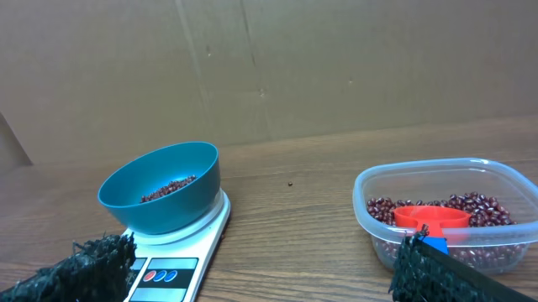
Operator: What is the forward (approach-axis) distance from the jaw tips to the blue bowl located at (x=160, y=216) in centimeters?
Robot: 19cm.
Operator: How far to the side of the end effector does the scoop located at (x=434, y=213) lie in centimeters?
Robot: Should be 16cm to the right.
Operator: Is the scoop located at (x=434, y=213) beyond where the jaws end up after a 30cm advance along their pointing direction?
Robot: No
Operator: Must the end effector translate rightward to align with the blue bowl?
Robot: No
